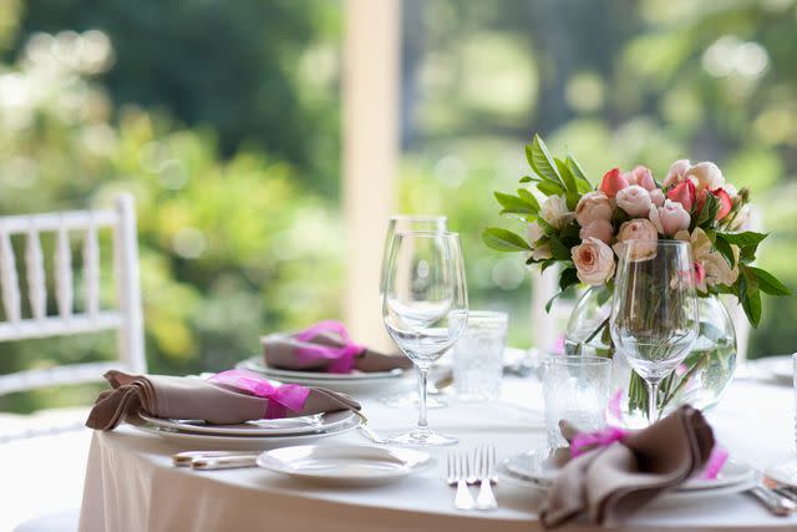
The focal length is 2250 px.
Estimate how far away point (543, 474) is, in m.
2.146
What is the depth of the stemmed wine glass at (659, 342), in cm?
224.3
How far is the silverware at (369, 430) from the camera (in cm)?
234.9
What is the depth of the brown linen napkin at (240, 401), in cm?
232.5
